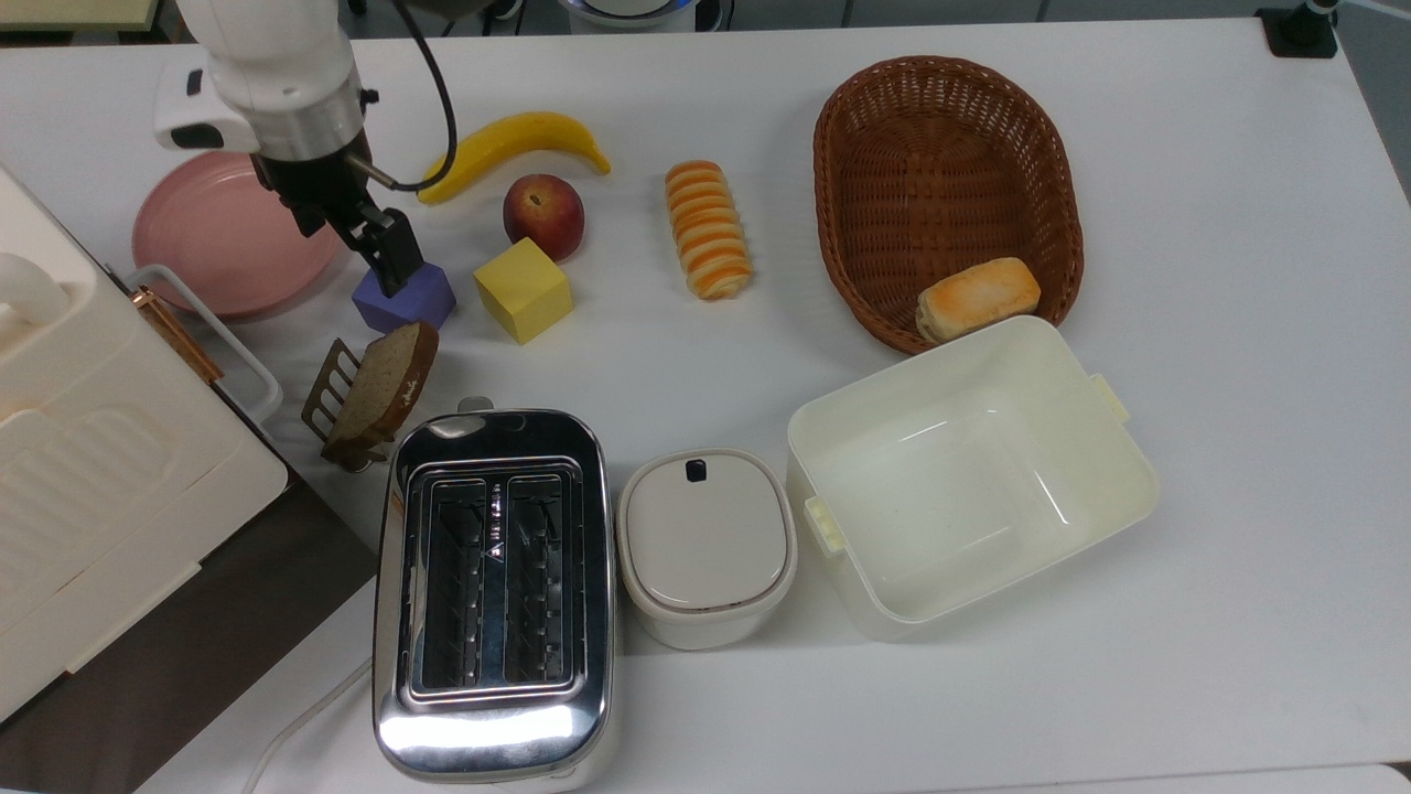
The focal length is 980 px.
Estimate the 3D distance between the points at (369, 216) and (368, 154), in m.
0.044
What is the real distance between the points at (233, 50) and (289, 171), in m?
0.113
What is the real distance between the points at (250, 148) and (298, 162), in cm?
3.3
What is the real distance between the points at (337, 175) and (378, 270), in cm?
9.7
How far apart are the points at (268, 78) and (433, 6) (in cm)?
11.3
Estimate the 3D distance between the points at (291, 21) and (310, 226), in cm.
28.7
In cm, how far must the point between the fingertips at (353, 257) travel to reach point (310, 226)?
4.5
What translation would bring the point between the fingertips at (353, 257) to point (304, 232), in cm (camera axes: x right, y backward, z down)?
-4.0, 0.0, -2.1
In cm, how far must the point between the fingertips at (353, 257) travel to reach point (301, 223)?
4.8
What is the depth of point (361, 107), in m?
0.649
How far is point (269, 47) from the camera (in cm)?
55.7
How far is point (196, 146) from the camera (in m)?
0.630
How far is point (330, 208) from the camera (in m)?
0.721
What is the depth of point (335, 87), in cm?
61.3
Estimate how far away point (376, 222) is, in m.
0.710
